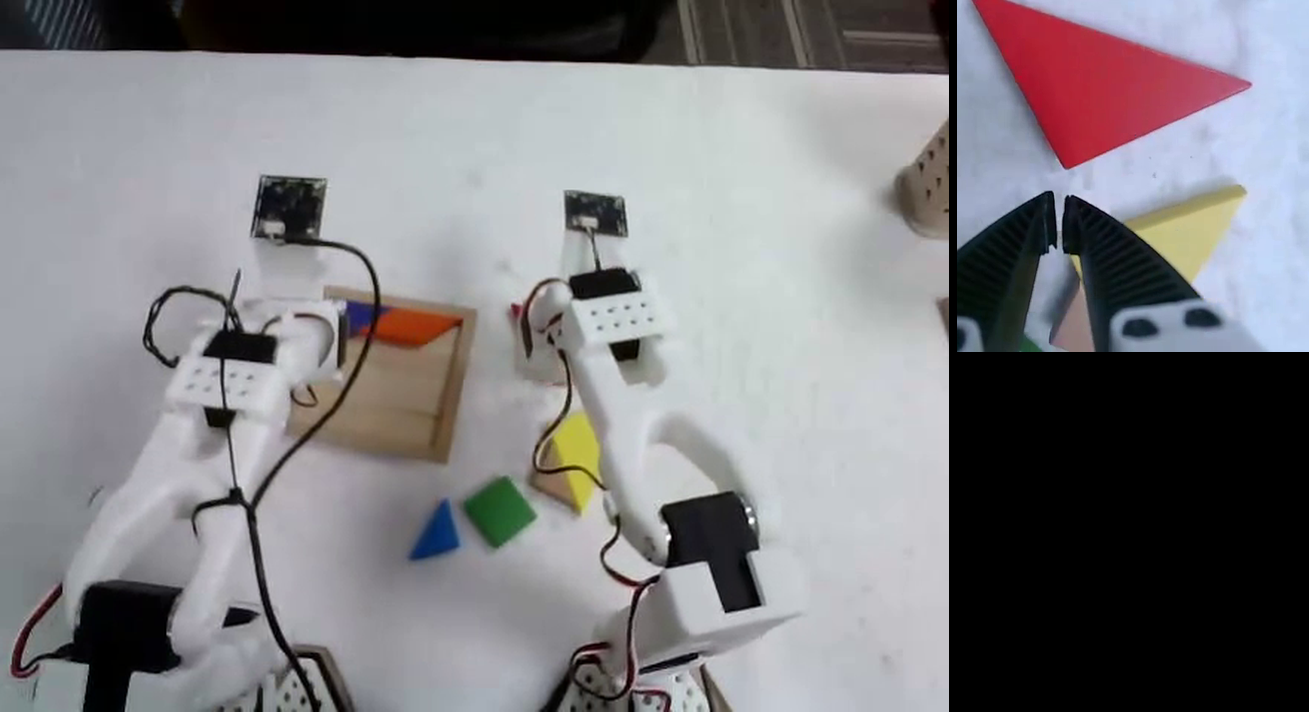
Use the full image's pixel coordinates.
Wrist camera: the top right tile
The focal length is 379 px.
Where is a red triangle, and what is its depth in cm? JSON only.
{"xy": [1103, 83], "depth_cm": 12.3}
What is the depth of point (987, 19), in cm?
11.9
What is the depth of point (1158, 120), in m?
0.124
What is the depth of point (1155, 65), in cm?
12.0
